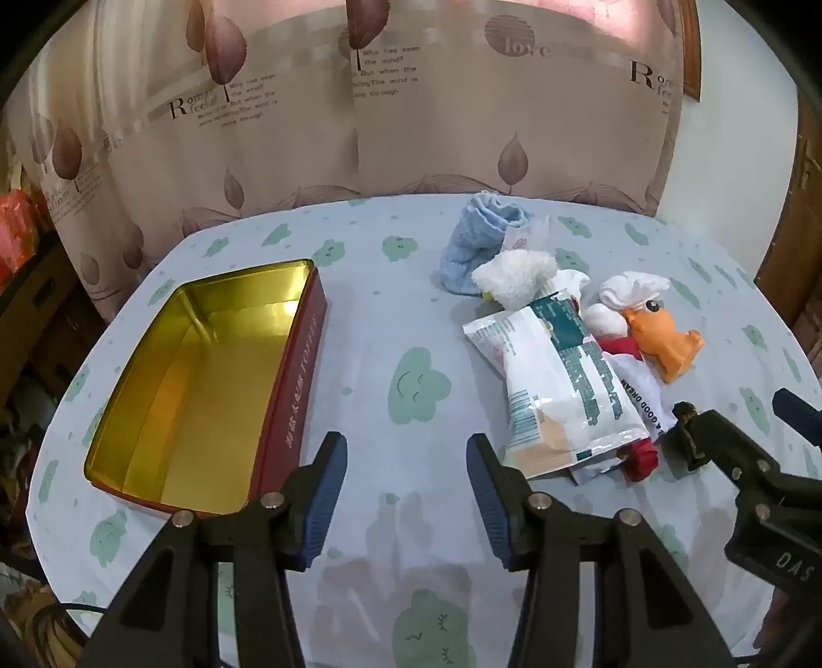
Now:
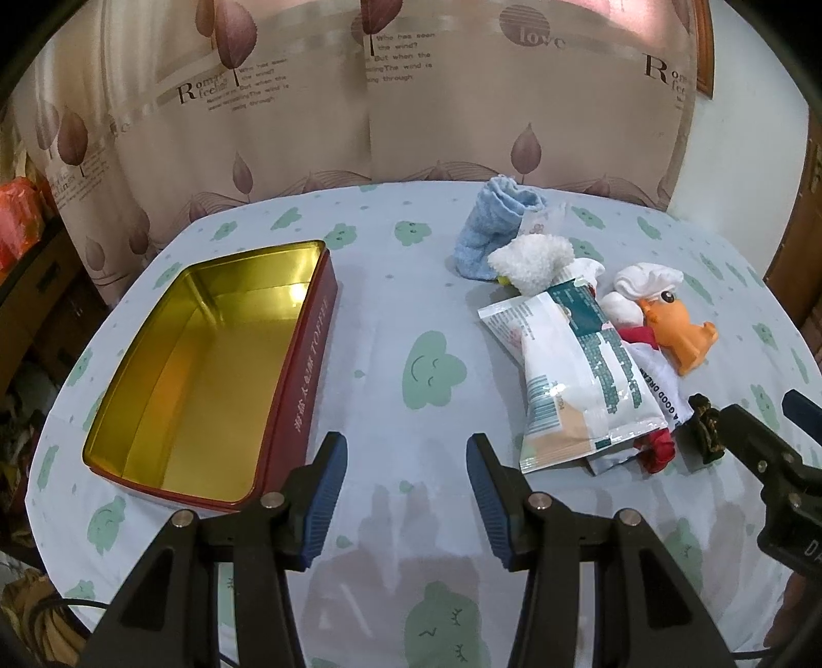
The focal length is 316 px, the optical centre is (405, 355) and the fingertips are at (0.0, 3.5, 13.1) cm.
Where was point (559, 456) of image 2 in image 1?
[541, 467]
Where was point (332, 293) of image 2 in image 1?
[321, 310]
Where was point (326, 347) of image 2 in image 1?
[316, 364]
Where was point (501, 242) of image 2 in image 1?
[486, 257]
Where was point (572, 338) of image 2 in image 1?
[553, 352]
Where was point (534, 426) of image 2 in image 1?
[515, 439]
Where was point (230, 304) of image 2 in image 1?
[223, 321]
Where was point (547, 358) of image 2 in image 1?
[529, 373]
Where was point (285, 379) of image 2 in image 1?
[277, 395]
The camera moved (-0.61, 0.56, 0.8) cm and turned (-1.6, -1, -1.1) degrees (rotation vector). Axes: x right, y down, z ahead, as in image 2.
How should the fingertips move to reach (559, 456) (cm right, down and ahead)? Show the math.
Same point in image 1: (541, 467)
Lens distortion: too large to triangulate
Estimated depth ≈ 15.8 cm
Right of the camera ≈ 8.8 cm
Down from the camera ≈ 5.8 cm
Offset = (right, down, depth) - fingertips = (8.8, 5.8, 15.8) - (0.0, 3.5, 13.1) = (8.8, 2.3, 2.7) cm
Between the fingers? no
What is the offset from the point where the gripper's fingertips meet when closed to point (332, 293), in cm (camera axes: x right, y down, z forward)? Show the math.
Same point in image 1: (321, 310)
Lens distortion: small
Without the rotation = (321, 310) rotated by (1.6, 1, 1.1) degrees = (327, 300)
Parallax in y = 300 - 293 = 7 px, too small to triangulate
Estimated depth ≈ 27.5 cm
Right of the camera ≈ -6.5 cm
Down from the camera ≈ -5.6 cm
Offset = (right, down, depth) - fingertips = (-6.5, -5.6, 27.5) - (0.0, 3.5, 13.1) = (-6.5, -9.1, 14.4) cm
Between the fingers? no
